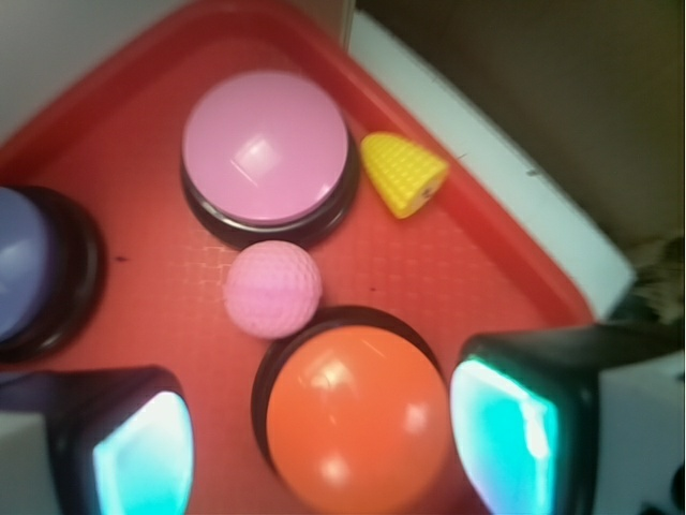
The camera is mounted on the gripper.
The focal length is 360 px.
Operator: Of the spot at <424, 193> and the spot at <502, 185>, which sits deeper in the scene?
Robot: The spot at <502, 185>.
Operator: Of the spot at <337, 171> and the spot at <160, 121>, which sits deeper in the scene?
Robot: The spot at <160, 121>.
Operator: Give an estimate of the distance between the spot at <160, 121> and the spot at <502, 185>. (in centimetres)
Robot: 19.1 cm.
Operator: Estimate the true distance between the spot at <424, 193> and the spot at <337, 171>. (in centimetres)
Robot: 4.6 cm.
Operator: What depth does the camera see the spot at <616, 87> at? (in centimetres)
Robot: 14.8 cm.
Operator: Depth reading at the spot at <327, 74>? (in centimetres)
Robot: 18.4 cm.
